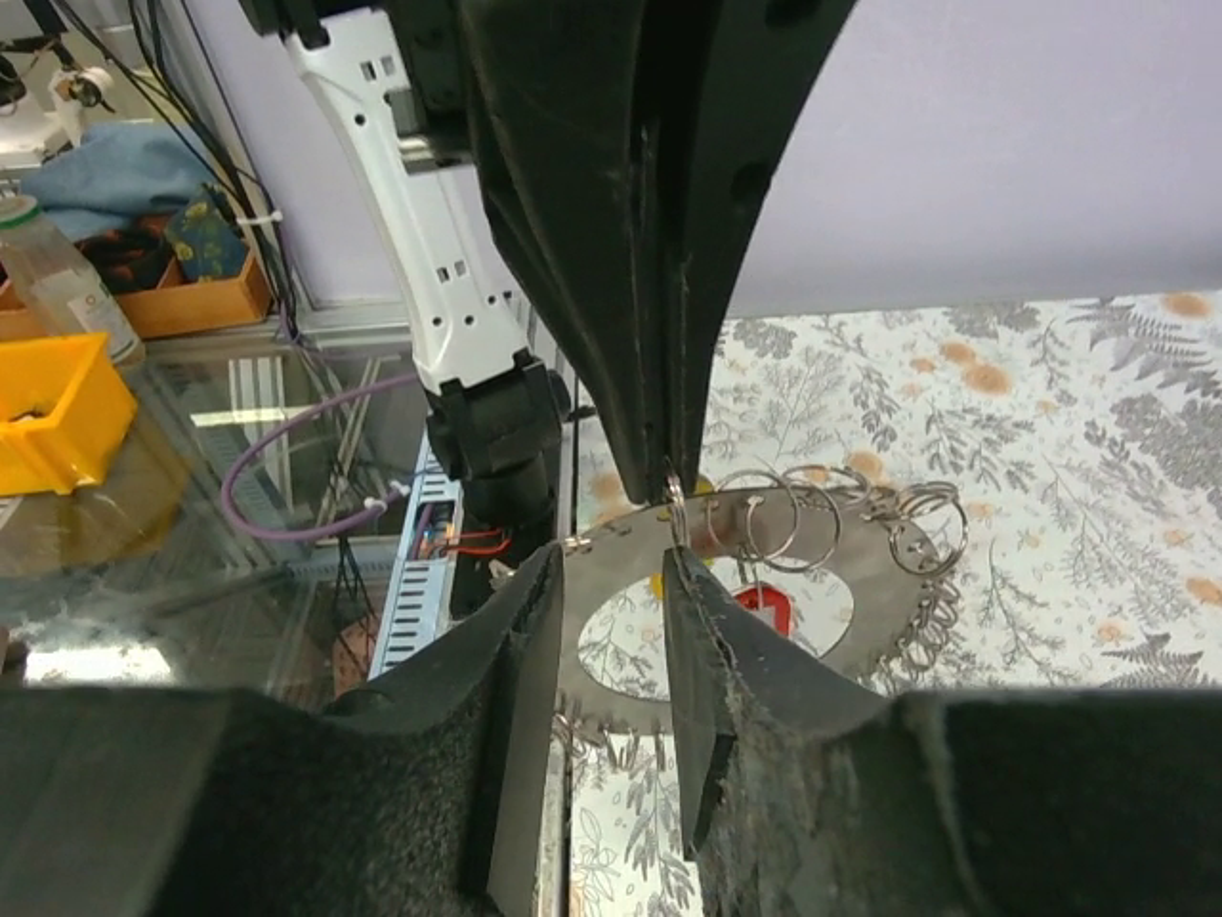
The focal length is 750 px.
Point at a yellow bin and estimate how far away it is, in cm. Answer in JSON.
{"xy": [65, 402], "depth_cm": 58.1}
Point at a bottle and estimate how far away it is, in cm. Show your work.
Pixel: (58, 281)
Edge pixels: (31, 310), (91, 265)
Size in pixels = √((91 - 31)² + (310 - 265)²) = 75 px
Real size ≈ 6.5 cm
Distance from the camera = focal length · real size / size in pixels = 750 · 6.5 / 75 = 65.0 cm
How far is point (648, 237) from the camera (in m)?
0.134
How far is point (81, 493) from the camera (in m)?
0.621
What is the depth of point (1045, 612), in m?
0.488
